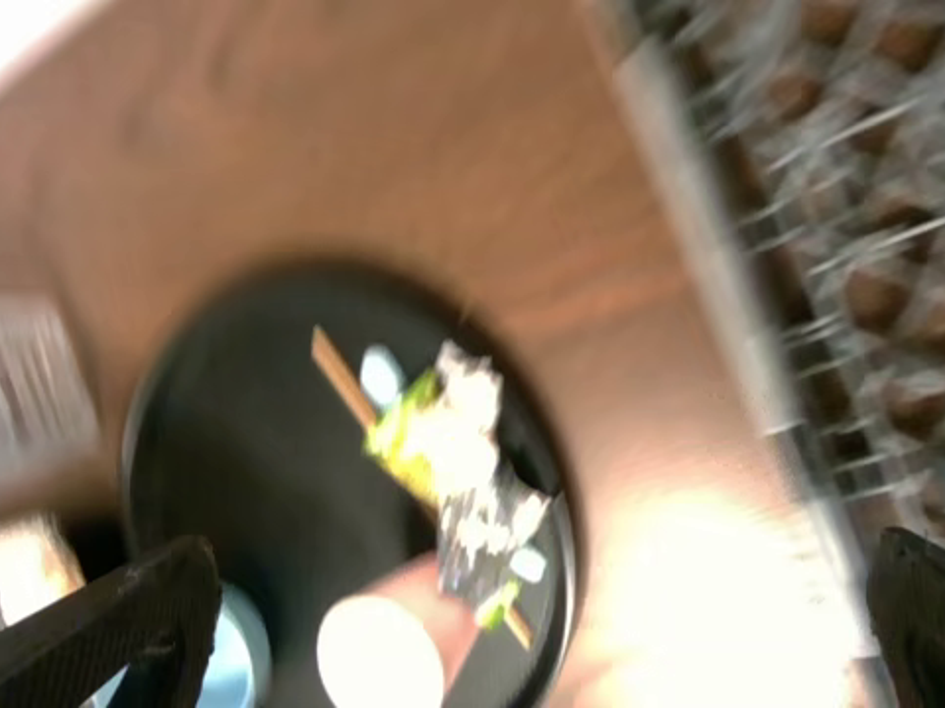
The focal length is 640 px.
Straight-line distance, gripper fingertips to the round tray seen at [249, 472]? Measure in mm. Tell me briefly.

Roughly 430 millimeters.

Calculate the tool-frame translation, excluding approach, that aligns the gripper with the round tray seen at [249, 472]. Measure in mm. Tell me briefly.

Shift 217 millimeters left and 202 millimeters down.

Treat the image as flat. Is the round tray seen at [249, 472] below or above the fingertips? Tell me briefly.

The round tray seen at [249, 472] appears above the fingertips in the image.

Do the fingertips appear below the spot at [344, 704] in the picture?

No.

